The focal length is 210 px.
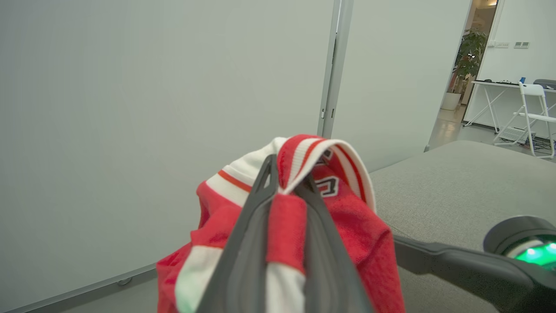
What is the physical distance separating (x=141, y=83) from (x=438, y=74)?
1389 millimetres

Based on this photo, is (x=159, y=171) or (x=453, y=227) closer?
(x=453, y=227)

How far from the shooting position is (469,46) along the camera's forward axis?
11.589 feet

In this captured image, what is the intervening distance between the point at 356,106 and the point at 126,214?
2.812 feet

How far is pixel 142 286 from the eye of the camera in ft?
1.949

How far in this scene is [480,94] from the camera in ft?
11.126

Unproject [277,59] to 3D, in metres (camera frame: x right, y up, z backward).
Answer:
(-0.006, 0.253, -0.604)

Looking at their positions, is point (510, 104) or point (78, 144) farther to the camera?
point (510, 104)

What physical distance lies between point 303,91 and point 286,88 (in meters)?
0.069

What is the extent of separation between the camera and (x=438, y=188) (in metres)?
0.546

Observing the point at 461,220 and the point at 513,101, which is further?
the point at 513,101

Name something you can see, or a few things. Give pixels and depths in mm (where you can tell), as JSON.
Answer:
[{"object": "white chair", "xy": [536, 115]}, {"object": "seat", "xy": [460, 191], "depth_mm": 530}, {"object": "clothing", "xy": [365, 230]}]

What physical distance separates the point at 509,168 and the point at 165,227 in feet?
3.721

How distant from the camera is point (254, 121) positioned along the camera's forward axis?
635mm

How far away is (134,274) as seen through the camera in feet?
1.911

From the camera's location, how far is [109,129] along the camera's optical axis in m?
0.437

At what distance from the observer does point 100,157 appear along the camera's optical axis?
1.460ft

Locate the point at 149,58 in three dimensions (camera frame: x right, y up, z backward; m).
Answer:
(-0.270, 0.186, -0.429)
